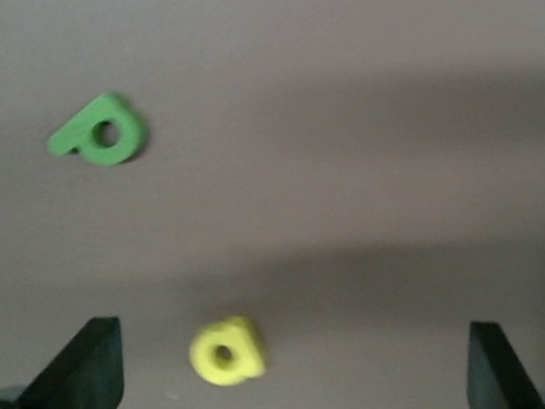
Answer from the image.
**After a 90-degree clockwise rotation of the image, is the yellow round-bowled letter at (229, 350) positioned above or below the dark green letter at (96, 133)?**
below

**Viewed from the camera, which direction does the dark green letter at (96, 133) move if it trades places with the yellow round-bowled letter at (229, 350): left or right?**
right

